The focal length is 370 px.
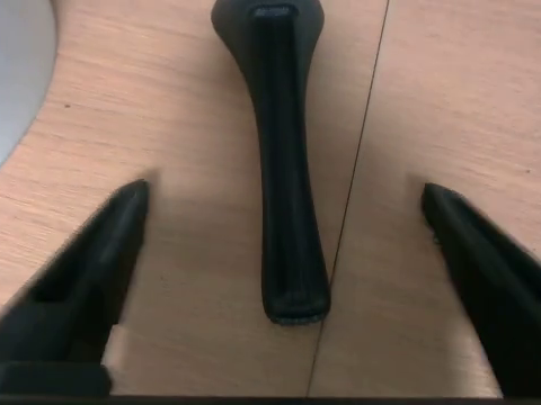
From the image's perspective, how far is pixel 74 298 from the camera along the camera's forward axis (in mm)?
73

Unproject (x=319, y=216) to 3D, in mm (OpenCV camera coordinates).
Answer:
(17, 5, 132)

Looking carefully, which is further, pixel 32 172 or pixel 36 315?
pixel 32 172

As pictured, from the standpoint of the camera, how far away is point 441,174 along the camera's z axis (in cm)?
14.0

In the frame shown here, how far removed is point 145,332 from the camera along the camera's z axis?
11.8cm

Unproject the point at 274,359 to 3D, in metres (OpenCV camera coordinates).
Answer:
(0.001, 0.050, 0.116)

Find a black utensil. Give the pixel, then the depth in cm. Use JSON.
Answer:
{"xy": [280, 169], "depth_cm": 12.3}

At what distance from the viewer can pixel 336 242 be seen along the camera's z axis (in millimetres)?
129

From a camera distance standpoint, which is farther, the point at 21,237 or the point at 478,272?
the point at 21,237

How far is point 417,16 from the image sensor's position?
0.526 feet

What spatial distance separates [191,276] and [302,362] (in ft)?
0.15

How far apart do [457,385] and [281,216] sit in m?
0.07

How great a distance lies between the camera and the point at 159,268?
0.410ft

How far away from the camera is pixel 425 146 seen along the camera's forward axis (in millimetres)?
144

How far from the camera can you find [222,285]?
124mm

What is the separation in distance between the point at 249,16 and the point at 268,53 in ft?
0.05

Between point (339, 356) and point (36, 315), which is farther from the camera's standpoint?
point (339, 356)

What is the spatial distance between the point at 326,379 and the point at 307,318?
0.065 feet
